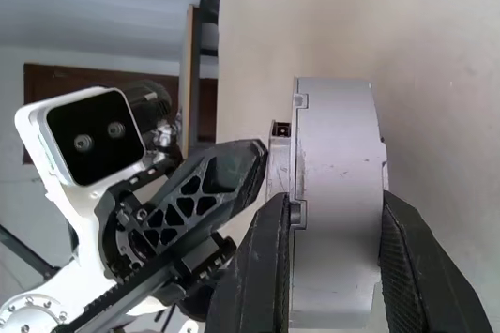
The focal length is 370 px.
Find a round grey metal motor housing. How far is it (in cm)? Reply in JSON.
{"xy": [337, 196], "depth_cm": 9.0}
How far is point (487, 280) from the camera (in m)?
0.107
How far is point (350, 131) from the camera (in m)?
0.098
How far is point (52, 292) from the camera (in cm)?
19.8
